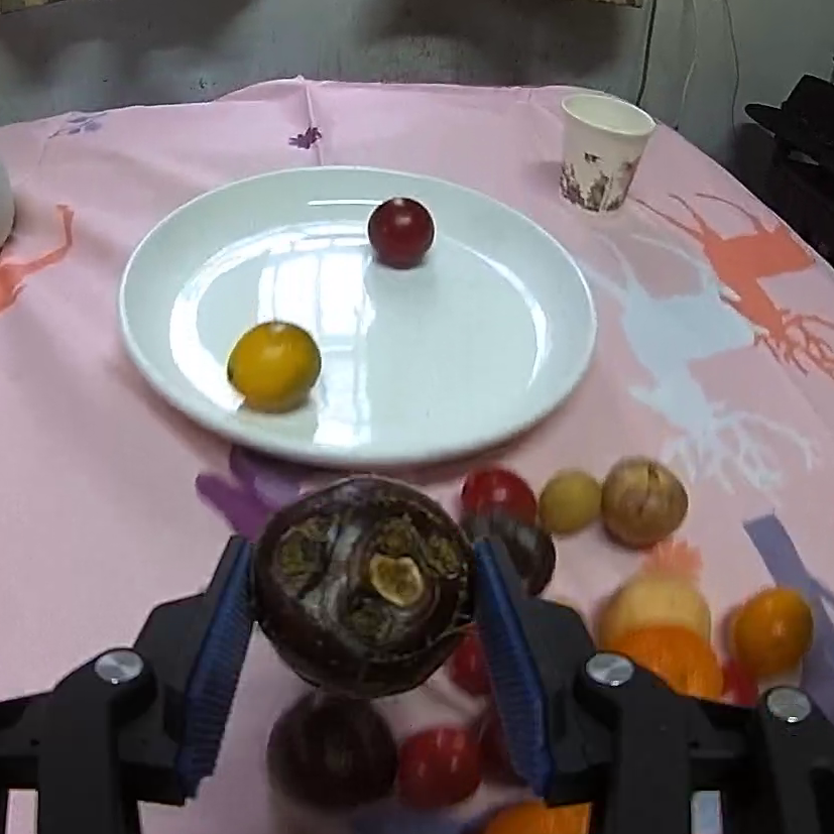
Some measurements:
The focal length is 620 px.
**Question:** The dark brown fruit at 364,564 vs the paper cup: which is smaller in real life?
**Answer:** the dark brown fruit

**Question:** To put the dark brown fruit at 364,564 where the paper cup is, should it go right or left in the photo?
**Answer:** right

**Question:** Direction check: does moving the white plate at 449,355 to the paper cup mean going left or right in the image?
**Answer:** right

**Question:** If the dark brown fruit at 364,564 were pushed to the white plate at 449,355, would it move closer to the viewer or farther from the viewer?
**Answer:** farther

